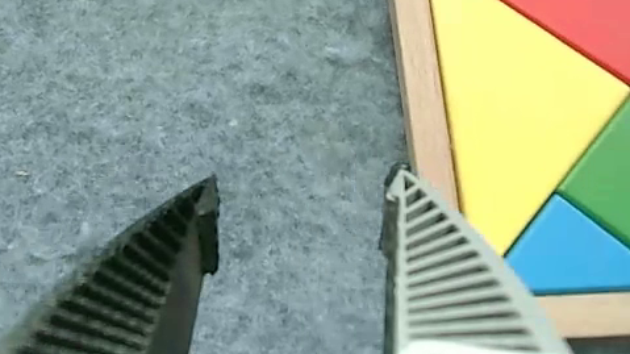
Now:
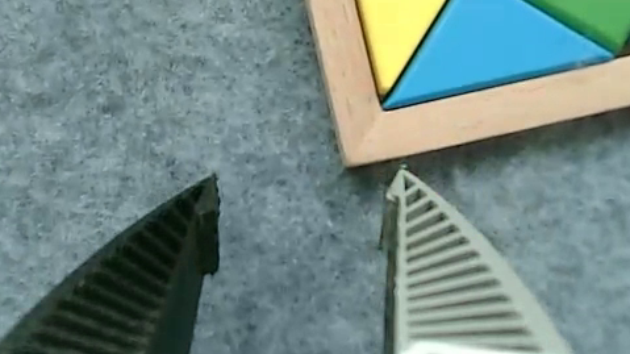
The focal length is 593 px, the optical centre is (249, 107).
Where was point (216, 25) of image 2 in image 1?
[337, 201]
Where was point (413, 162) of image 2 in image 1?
hidden
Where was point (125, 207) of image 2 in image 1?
[239, 343]
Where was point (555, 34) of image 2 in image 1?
[626, 260]
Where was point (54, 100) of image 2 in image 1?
hidden
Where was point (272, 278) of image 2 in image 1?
out of view
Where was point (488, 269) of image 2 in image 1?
on the gripper
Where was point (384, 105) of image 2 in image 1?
hidden
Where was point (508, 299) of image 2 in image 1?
on the gripper
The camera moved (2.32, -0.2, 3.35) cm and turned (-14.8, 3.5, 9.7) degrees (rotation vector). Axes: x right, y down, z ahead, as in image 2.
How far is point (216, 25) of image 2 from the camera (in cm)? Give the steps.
Same point in image 1: (337, 201)
Lens distortion: small
Without the rotation = (337, 201) rotated by (14.8, -3.5, -9.7) degrees = (301, 34)
Disparity in x = 301 − 216 = 85 px
Pixels from centre = 301 − 249 = 52 px
Depth = (focal length × move right − pixels from centre × move ahead) / disparity = (593 × 2.32 − 52 × 3.35) / 85 = (1375.76 − 174.2) / 85 = 1201.56 / 85 = 14.1 cm
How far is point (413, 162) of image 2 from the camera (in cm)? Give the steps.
Same point in image 1: hidden, so can't triangulate
Depth ≈ 13.2 cm
